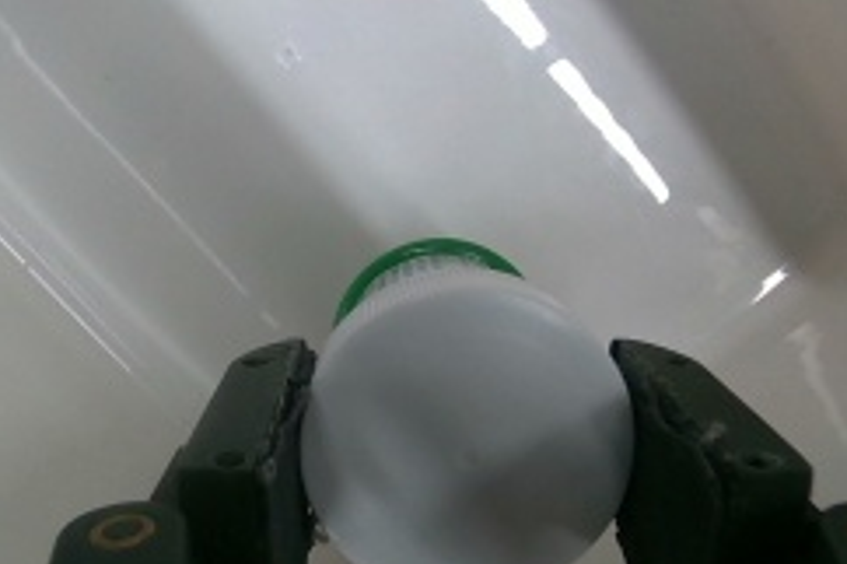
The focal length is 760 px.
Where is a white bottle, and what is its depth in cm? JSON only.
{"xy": [463, 457], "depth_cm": 8.8}
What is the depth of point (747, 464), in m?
0.073
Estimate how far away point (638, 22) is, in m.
0.153
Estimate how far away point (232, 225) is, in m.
0.168
